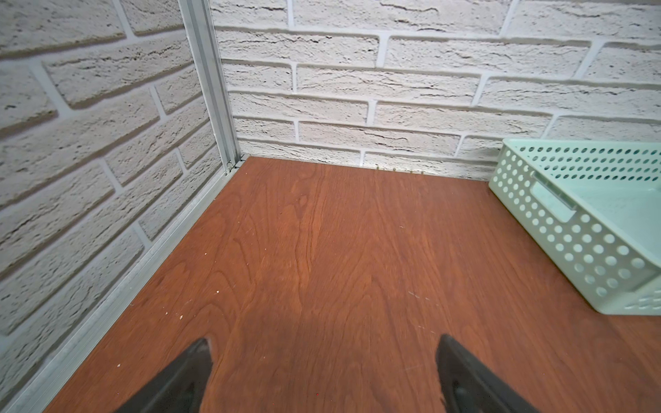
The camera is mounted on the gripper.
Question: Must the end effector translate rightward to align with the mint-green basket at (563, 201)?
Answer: yes

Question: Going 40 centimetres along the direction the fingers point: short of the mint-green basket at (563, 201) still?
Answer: no

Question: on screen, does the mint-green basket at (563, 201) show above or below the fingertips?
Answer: above

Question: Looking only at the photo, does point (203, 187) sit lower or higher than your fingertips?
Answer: higher

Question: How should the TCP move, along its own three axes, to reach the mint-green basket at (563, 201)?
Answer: right: 28.6 centimetres, then down: 2.7 centimetres, then forward: 19.1 centimetres

